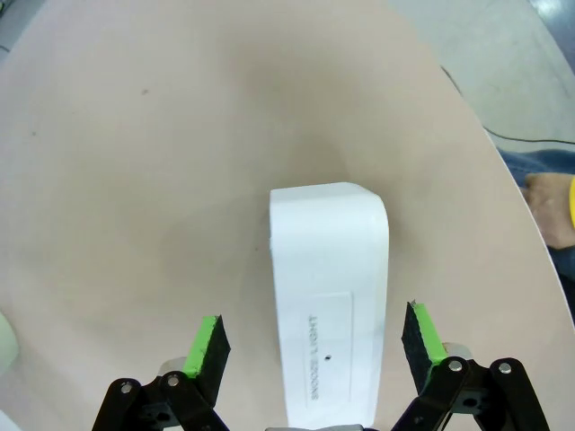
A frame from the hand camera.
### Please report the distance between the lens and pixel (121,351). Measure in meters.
I'd say 0.223m.

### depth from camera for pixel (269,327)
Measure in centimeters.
21.8cm, roughly.

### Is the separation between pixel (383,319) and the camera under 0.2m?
Yes

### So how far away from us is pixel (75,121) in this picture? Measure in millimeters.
182mm.

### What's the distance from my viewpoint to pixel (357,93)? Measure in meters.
It's 0.184m away.

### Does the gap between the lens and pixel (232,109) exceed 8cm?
Yes

